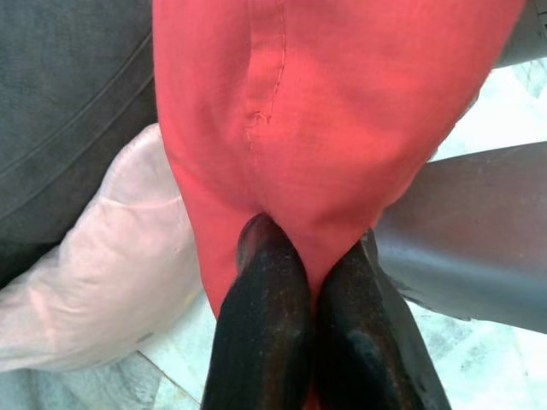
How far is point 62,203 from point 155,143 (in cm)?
12.9

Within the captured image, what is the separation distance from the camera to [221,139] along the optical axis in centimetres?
7.9

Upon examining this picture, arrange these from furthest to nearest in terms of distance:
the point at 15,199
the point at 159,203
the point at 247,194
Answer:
1. the point at 159,203
2. the point at 15,199
3. the point at 247,194

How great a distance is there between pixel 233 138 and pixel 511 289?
133 millimetres

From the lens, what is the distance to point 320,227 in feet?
0.201

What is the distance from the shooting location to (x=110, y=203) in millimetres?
418

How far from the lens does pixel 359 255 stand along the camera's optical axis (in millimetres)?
62

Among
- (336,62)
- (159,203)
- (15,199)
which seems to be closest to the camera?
(336,62)

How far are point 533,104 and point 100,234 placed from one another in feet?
2.638

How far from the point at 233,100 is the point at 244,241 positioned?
0.030m

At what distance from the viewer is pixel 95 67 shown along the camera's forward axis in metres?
0.372

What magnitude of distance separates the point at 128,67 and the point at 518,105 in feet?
2.333

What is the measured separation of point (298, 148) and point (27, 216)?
43.0 centimetres

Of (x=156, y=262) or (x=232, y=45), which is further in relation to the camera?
(x=156, y=262)

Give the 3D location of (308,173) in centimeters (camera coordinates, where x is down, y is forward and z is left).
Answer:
(-0.5, 5.9, -0.6)

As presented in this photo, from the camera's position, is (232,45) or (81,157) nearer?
(232,45)

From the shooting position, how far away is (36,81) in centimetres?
33.6

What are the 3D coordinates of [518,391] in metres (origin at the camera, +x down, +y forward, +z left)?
(0.281, 0.513, -0.361)

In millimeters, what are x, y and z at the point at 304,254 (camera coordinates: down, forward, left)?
(9, 63, -5)

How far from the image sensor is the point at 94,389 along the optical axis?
2.248 feet

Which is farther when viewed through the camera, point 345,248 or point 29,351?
point 29,351

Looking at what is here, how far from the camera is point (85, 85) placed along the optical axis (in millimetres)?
371

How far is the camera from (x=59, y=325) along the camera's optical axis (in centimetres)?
41.5
